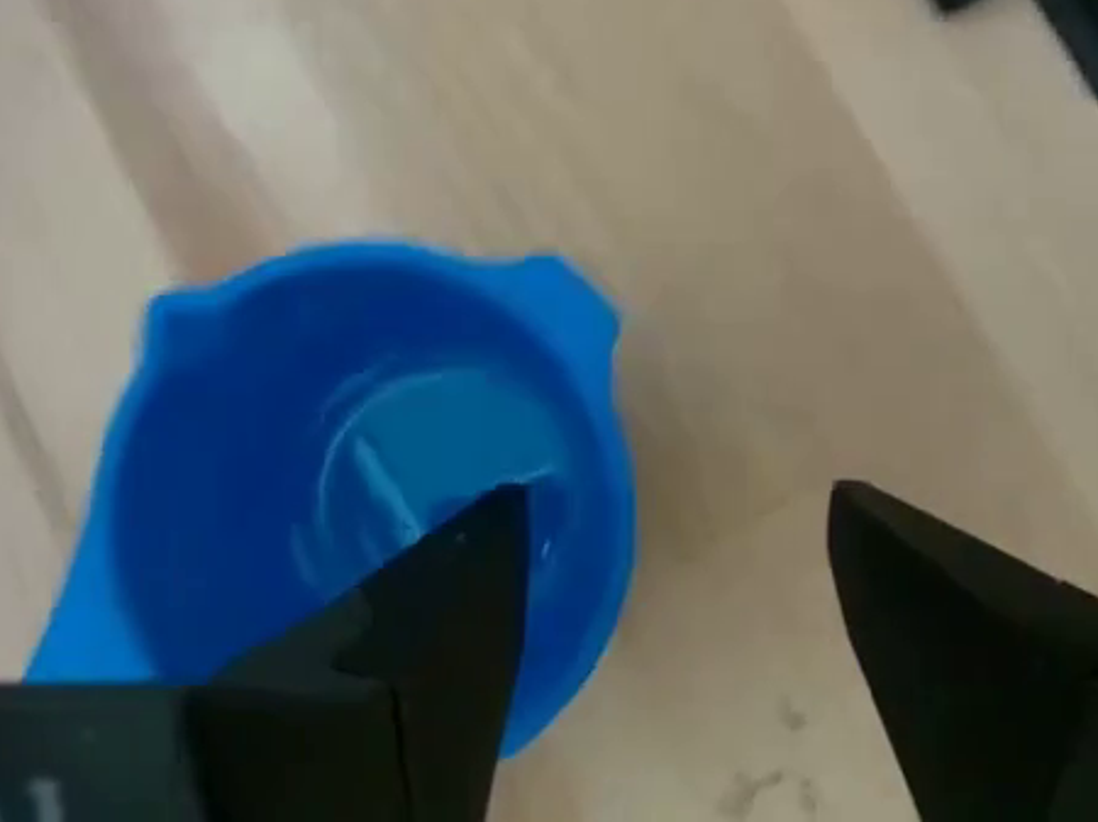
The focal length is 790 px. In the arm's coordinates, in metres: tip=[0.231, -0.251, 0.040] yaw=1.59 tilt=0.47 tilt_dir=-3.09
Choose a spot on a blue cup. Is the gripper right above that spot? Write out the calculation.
Blue cup: at (308, 481)
Spot straight below the gripper: (659, 514)
Gap right in the picture ≈ -0.067 m
Gap up in the picture ≈ 0.006 m
Picture right, in the arm's axes = (cos(yaw), sin(yaw)) = (cos(1.59), sin(1.59)) = (-0.019, 1.000)
Picture up, in the arm's axes = (-sin(yaw), cos(yaw)) = (-1.000, -0.019)
Move = gap right × picture right + gap up × picture up = -0.067 × (-0.019, 1.000) + 0.006 × (-1.000, -0.019) = (-0.005, -0.067) m
New position = tip + move = (0.231, -0.251) + (-0.005, -0.067) = (0.226, -0.318) m
Length of the move = √((-0.005)² + (-0.067)²) = 0.067 m
Lined up (within 0.02 m)? 0.067 ≥ 0.02, so no
